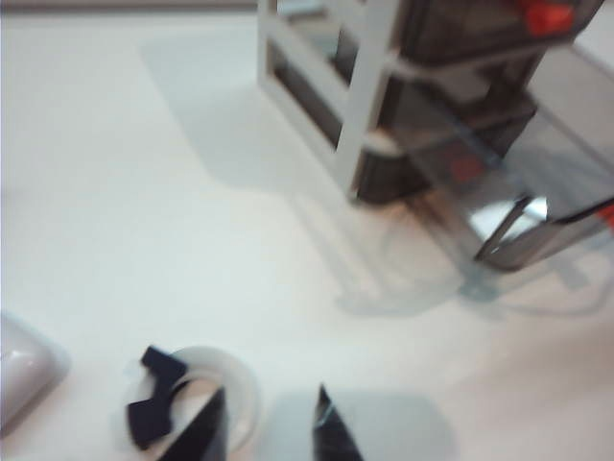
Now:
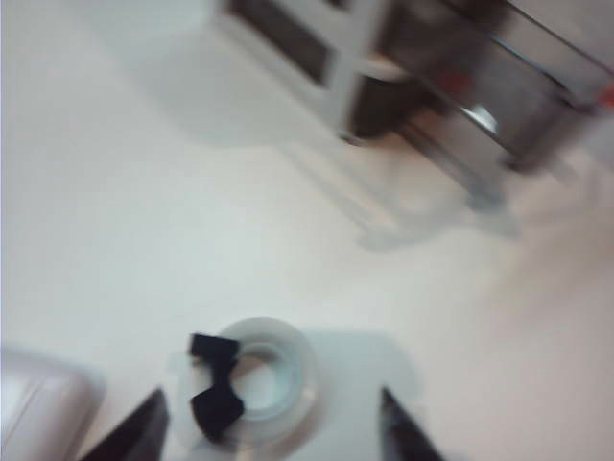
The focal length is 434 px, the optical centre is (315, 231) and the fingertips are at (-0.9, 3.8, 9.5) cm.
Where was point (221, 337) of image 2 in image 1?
[171, 356]
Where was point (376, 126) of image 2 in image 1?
[382, 195]
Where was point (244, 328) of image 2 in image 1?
[196, 354]
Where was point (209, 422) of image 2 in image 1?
[138, 430]
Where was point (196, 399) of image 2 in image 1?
[131, 405]
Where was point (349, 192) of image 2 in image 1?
[341, 252]
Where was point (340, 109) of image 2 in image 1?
[350, 174]
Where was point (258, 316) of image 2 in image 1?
[214, 347]
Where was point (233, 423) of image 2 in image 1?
[157, 438]
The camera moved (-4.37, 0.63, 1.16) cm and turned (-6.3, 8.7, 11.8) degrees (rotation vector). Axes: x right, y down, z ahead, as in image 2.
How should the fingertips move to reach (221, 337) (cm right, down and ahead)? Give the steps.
In image 1: (171, 356)
Lens distortion: small
With the camera's turn undone = (171, 356) rotated by (6.3, -8.7, -11.8) degrees = (125, 346)
Shift in x = 125 - 221 = -96 px
Pixels from centre = 125 - 315 = -190 px
Depth = (focal length * move right - pixels from centre * move ahead) / shift = (434 * (-4.37) - (-190) * 1.16) / (-96) = (-1896.58 - (-220.4)) / (-96) = -1676.18 / (-96) = 17.5 cm
Right of the camera = (x - centre x) * depth / focal length = (221 - 315) * 17.5 / 434 = -3.8 cm
Down from the camera = (y - centre y) * depth / focal length = (337 - 231) * 17.5 / 434 = 4.3 cm
Offset = (right, down, depth) - fingertips = (-3.8, 4.3, 17.5) - (-0.9, 3.8, 9.5) = (-2.9, 0.5, 8.0) cm
Between the fingers? no
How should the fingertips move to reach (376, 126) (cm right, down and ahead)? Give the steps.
In image 1: (382, 195)
Lens distortion: small
With the camera's turn undone = (382, 195) rotated by (6.3, -8.7, -11.8) degrees = (303, 141)
Shift in x = 303 - 376 = -73 px
Pixels from centre = 303 - 315 = -12 px
Depth = (focal length * move right - pixels from centre * move ahead) / shift = (434 * (-4.37) - (-12) * 1.16) / (-73) = (-1896.58 - (-13.92)) / (-73) = -1882.66 / (-73) = 25.8 cm
Right of the camera = (x - centre x) * depth / focal length = (376 - 315) * 25.8 / 434 = 3.6 cm
Down from the camera = (y - centre y) * depth / focal length = (126 - 231) * 25.8 / 434 = -6.2 cm
Offset = (right, down, depth) - fingertips = (3.6, -6.2, 25.8) - (-0.9, 3.8, 9.5) = (4.5, -10.0, 16.3) cm
Between the fingers? no
